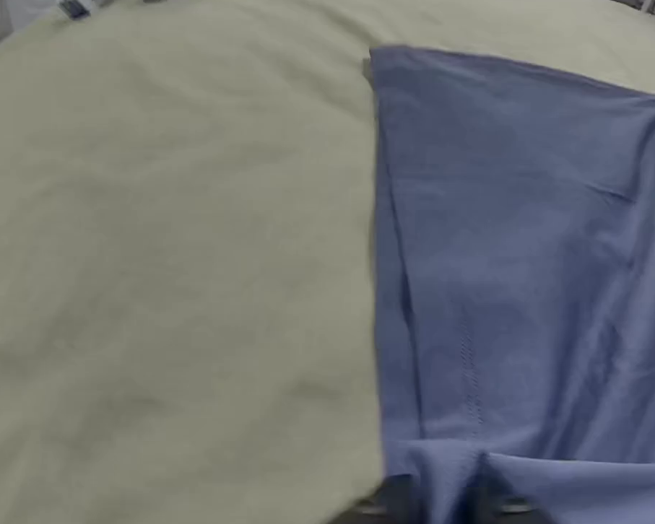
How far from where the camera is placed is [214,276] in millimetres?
178

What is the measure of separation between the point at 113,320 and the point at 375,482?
0.13m

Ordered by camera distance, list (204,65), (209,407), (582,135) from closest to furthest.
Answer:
(209,407)
(582,135)
(204,65)

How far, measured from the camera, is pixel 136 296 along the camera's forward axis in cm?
17.5

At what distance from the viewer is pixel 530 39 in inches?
15.31

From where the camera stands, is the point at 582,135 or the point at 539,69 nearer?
the point at 582,135

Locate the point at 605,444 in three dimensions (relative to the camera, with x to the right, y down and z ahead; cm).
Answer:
(10.0, 6.8, 11.5)

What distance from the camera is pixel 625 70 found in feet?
1.18

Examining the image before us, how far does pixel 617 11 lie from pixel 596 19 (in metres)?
0.21

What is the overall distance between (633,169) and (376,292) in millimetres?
199

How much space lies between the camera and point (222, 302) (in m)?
0.17

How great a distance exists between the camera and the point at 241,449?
13.0 cm

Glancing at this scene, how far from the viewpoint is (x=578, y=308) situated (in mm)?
154

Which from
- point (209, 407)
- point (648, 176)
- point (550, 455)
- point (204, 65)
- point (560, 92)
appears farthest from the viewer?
point (204, 65)

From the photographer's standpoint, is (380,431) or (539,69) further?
(539,69)

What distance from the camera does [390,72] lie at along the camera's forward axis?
291mm

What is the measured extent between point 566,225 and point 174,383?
0.642 ft

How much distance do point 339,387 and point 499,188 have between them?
0.14 m

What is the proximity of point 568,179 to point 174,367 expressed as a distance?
0.739ft

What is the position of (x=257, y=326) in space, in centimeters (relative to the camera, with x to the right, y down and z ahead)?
(-2.8, 2.5, 16.0)

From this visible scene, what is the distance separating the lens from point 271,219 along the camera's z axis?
7.82 inches

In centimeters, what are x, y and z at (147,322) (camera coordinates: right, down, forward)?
(-7.7, 2.3, 16.5)
